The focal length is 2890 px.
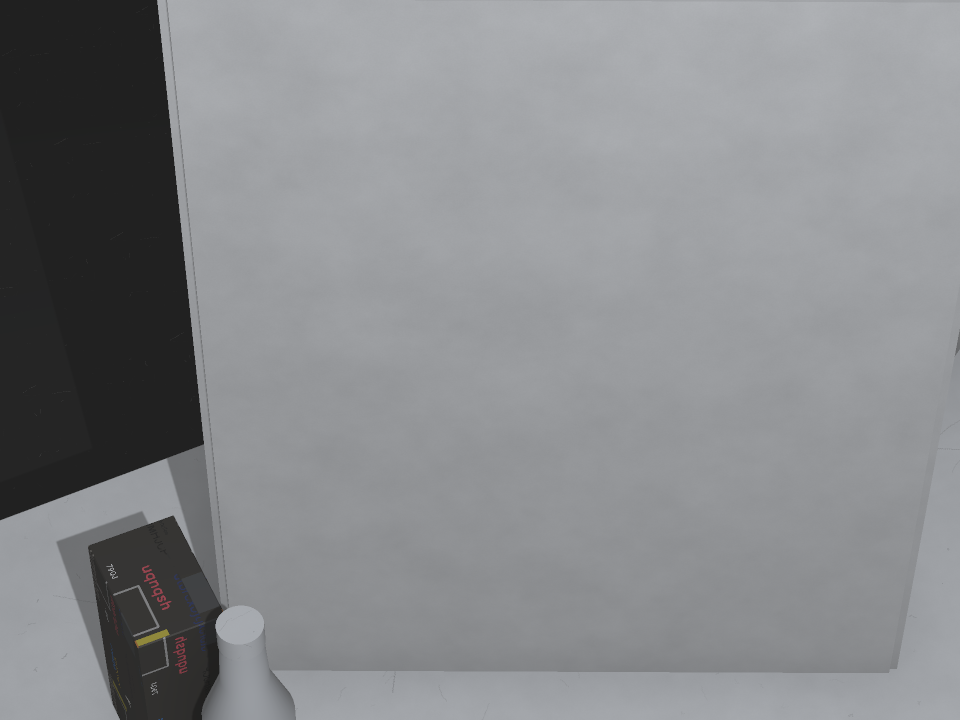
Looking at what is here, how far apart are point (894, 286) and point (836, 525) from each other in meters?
0.231

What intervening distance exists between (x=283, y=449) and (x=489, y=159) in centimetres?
29.2

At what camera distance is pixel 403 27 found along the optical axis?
159.9cm

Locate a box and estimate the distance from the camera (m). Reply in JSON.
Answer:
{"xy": [155, 623], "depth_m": 1.849}

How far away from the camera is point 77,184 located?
10.985ft

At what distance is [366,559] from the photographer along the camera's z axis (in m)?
1.951

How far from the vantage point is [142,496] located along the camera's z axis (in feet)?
7.060

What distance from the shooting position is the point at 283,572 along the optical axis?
1962 mm

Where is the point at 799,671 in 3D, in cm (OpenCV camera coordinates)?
(22.6, 22.0, 204.4)

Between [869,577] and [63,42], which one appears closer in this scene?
[869,577]

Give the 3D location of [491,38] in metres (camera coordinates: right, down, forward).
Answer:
(0.006, -0.178, 1.604)

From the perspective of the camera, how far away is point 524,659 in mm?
2035

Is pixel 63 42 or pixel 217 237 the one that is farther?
pixel 63 42

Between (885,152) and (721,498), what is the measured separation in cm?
32.3

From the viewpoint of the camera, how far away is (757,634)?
2012 millimetres

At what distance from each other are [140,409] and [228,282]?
138.6 cm

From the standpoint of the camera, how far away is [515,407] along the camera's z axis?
1.835 meters

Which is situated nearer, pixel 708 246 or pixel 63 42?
pixel 708 246
